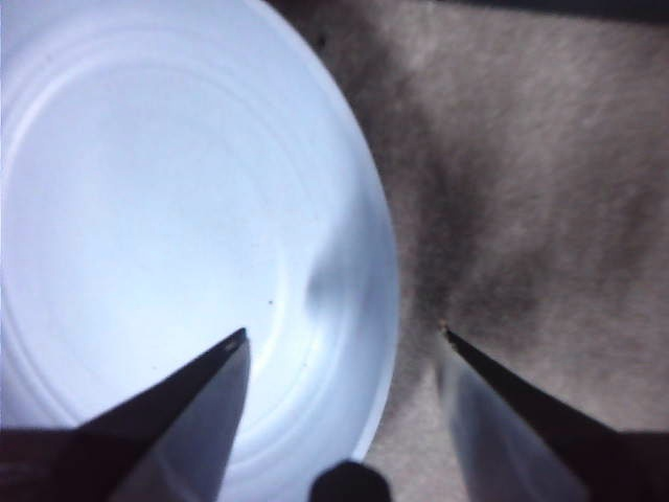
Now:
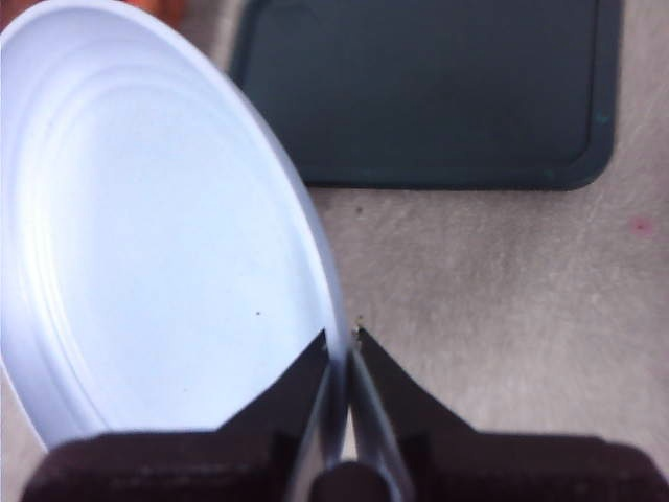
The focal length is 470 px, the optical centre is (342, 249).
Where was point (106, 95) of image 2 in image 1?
out of view
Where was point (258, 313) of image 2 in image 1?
moved
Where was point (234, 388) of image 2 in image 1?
out of view
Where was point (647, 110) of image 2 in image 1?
out of view
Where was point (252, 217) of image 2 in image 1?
out of view
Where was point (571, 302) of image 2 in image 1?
out of view
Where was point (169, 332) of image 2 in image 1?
out of view
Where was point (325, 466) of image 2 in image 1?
on the gripper
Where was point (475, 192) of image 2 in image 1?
[600, 22]
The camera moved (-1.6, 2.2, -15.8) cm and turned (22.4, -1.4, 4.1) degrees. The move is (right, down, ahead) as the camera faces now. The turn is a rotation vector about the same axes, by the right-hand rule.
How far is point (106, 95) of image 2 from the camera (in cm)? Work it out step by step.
Same point in image 1: out of view, so can't triangulate
Estimated depth ≈ 16.7 cm
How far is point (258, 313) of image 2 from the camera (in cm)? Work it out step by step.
Same point in image 1: it moved, so can't triangulate
Estimated depth ≈ 16.0 cm
